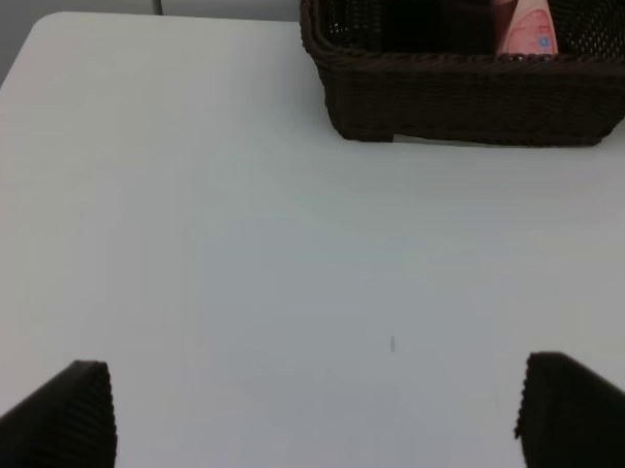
the dark basket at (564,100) depth estimate (cm):
48.7
required lateral move for the dark basket:
right
